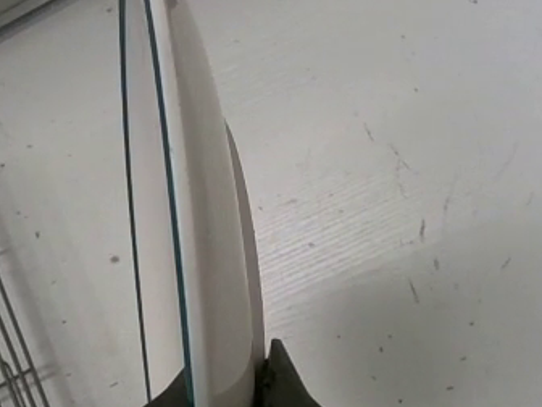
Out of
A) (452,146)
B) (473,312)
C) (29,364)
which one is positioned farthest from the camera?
(29,364)

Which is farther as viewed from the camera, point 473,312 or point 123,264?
point 123,264

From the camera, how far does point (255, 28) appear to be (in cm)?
50.7

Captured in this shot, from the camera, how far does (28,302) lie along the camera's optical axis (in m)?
0.503

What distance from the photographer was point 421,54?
0.473 m

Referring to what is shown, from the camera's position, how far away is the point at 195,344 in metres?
0.088

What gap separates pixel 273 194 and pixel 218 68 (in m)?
0.111

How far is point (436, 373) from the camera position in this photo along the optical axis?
1.377 feet

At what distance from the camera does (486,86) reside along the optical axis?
0.458 metres

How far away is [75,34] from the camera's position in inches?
21.41

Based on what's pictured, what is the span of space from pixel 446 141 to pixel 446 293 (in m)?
0.108

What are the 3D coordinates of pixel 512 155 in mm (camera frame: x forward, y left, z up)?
(443, -167, 32)

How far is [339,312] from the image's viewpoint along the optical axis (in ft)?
1.452

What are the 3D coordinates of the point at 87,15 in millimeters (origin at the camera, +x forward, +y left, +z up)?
(545, 152, 154)

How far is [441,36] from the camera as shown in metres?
0.473

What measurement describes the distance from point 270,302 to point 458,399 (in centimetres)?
14.7

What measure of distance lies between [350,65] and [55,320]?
0.301 meters

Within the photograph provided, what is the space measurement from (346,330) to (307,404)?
347mm

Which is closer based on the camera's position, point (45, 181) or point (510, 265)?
point (510, 265)

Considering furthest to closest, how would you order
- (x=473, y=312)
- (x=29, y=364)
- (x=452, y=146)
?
(x=29, y=364), (x=452, y=146), (x=473, y=312)

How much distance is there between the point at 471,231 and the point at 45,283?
329 mm

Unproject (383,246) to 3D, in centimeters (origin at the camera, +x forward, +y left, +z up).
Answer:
(44.7, -7.9, -3.1)

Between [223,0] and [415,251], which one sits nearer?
[415,251]
